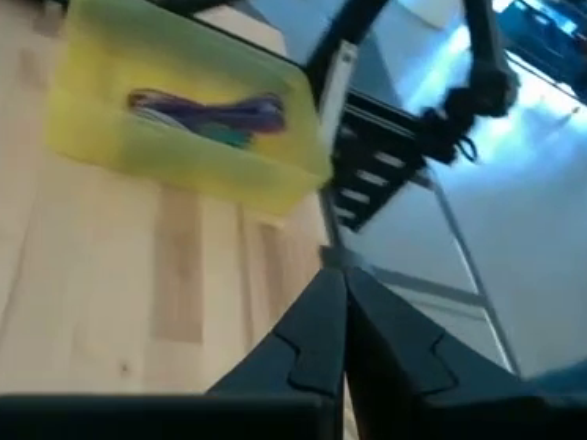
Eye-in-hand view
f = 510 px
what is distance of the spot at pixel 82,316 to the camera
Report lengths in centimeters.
34.4 cm.

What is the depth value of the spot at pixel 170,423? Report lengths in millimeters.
35 mm.

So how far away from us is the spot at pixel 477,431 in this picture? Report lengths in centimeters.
4.4 cm.

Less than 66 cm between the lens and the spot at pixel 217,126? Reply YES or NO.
YES.

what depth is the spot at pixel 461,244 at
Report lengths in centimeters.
250.6 cm.

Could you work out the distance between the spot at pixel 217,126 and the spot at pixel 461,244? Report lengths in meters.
2.188 m.

